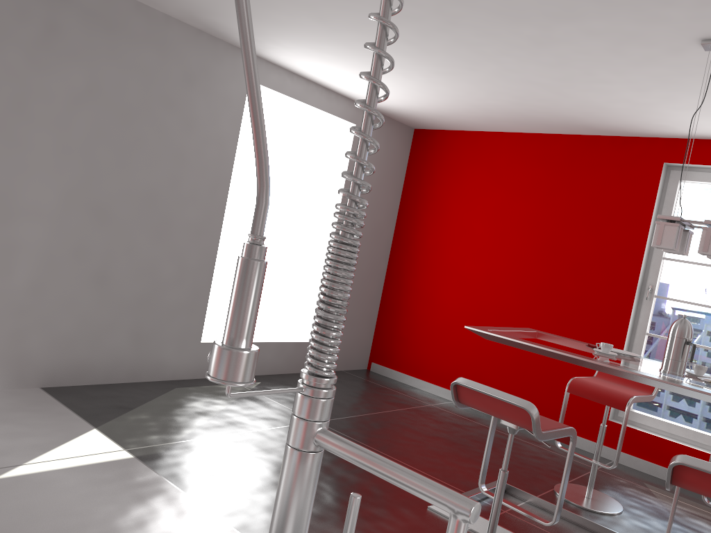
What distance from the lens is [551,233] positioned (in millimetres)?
5413

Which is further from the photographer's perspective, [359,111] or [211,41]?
[359,111]

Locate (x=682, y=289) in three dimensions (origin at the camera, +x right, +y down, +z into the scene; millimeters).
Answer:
(2556, 182, 4818)

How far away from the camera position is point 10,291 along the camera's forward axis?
376 cm

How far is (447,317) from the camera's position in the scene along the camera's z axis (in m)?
6.01

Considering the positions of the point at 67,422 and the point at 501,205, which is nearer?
the point at 67,422

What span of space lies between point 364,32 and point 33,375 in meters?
3.02

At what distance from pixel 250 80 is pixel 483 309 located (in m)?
5.44

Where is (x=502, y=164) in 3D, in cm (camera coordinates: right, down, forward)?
(138, -96, 578)

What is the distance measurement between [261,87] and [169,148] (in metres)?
1.01

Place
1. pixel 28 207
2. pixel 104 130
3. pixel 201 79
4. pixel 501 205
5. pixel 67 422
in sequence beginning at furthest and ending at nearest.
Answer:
pixel 501 205
pixel 201 79
pixel 104 130
pixel 28 207
pixel 67 422

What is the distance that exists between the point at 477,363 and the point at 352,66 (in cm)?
291

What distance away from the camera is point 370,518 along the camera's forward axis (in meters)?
3.04

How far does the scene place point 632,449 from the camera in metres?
4.83

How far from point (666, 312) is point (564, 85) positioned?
6.79ft

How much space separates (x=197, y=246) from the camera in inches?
186

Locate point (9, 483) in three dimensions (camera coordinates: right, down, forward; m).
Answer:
(-1.51, 0.95, 2.69)

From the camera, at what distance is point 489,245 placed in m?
5.79

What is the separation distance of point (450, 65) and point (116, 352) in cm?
305

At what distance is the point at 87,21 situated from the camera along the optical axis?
12.5 feet

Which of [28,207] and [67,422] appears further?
[28,207]

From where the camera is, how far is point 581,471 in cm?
447

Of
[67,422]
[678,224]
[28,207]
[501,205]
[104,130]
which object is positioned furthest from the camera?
[501,205]
